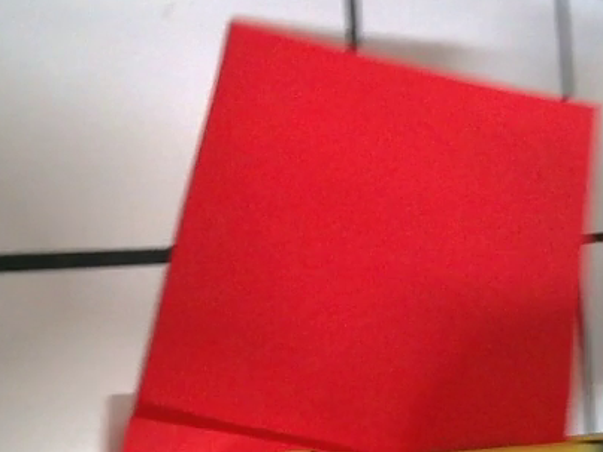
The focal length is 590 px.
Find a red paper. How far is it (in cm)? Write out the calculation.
Position in the image: (369, 297)
Edges: (184, 217), (574, 311)
Span in pixels = sqrt((574 - 184)**2 + (311 - 217)**2) = 401 px
Actual span ~ 10.1 cm
Depth = focal length * actual span / span in pixels = 590 * 10.1 / 401 = 14.9 cm
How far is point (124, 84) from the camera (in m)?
0.133
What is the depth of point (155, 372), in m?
0.134
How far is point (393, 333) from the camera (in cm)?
14.6
